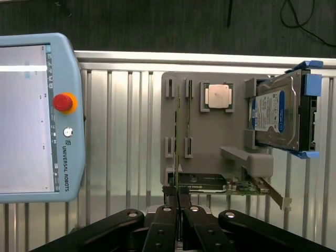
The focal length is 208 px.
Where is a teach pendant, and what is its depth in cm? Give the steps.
Location: (36, 115)
Endpoints: (43, 33), (43, 202)
Apparent span = 202 − 33 = 169 px
Real span ≈ 29.5 cm
Depth = focal length × real span ÷ apparent span = 208 × 29.5 ÷ 169 = 36.3 cm
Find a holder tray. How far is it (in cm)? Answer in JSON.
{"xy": [231, 132], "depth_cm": 39.8}
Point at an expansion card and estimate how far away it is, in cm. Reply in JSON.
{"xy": [252, 186], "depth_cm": 35.3}
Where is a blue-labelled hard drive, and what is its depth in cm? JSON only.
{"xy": [275, 115], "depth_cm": 30.1}
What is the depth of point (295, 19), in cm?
125.9
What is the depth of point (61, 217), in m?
0.40
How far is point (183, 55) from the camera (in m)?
0.40
